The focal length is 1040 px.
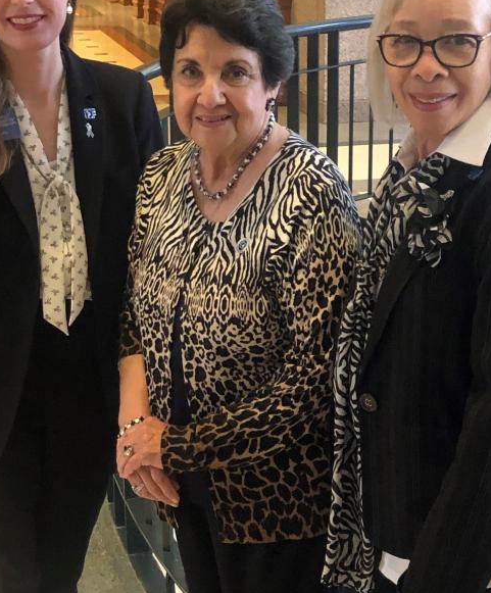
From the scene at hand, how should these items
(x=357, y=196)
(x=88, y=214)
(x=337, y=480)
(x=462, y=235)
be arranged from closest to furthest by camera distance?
1. (x=462, y=235)
2. (x=337, y=480)
3. (x=88, y=214)
4. (x=357, y=196)

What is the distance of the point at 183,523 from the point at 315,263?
0.62 meters

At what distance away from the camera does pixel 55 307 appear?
7.14ft

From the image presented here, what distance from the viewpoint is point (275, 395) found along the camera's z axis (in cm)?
180

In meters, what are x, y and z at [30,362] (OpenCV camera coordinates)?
(-0.46, 0.14, 2.24)

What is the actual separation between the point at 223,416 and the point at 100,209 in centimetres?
59

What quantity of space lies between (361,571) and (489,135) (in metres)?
0.76

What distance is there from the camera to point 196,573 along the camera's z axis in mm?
2083

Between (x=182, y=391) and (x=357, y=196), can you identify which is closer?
(x=182, y=391)

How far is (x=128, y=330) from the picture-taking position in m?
2.14

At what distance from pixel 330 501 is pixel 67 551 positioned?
0.88 m

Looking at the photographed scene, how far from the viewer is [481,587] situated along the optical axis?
1.51m

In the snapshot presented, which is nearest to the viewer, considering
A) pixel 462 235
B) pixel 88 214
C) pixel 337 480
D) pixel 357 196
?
pixel 462 235

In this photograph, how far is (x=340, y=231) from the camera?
1.77 m

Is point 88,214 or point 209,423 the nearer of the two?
point 209,423

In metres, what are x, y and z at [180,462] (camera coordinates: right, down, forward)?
(-0.12, 0.30, 1.87)

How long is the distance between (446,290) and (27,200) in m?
0.98

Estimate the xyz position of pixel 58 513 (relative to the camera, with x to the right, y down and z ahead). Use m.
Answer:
(-0.44, 0.51, 2.44)

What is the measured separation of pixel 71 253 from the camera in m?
2.18

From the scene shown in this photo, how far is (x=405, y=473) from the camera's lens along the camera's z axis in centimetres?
162

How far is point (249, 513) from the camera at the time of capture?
191cm

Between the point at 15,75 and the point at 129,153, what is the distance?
0.95 ft

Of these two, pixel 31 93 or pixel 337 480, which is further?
pixel 31 93
